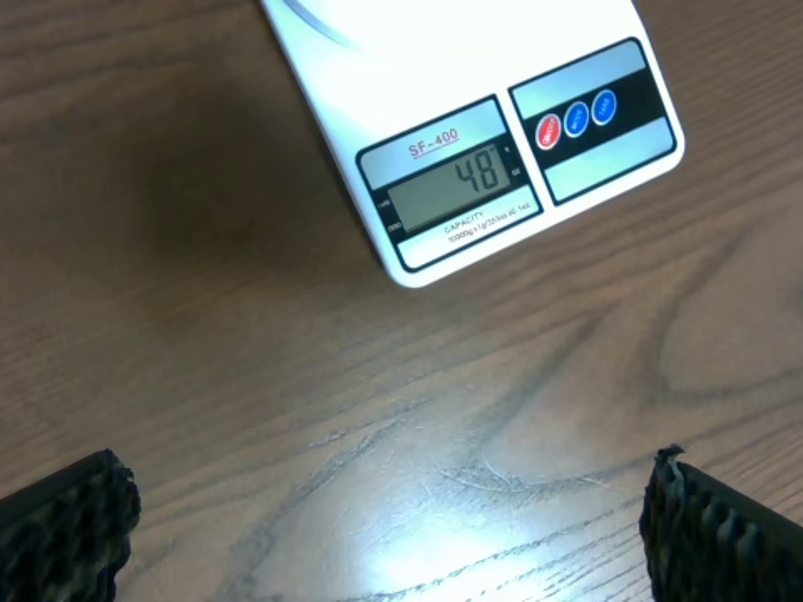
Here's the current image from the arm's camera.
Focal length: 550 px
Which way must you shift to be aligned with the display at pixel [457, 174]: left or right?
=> right
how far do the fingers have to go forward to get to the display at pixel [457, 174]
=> ~16.0 cm
